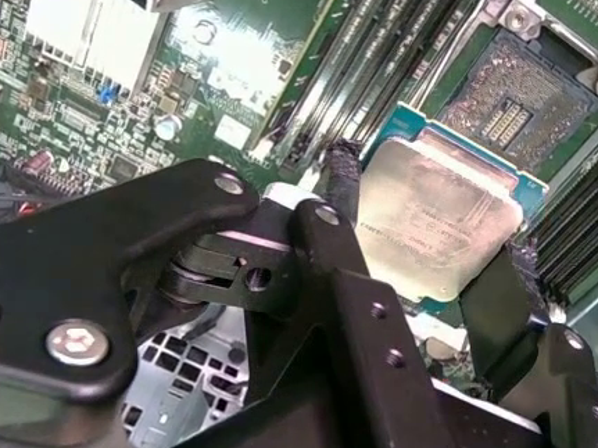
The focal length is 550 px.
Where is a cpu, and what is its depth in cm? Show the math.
Position in the image: (441, 218)
Edges: (361, 174), (495, 252)
Size in pixels = √((495 − 361)² + (252 − 174)²) = 155 px
True size ≈ 4.2 cm
Depth = focal length × true size ÷ size in pixels = 550 × 4.2 ÷ 155 = 14.9 cm
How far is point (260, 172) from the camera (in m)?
0.25
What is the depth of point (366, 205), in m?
0.14
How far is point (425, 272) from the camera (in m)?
0.15
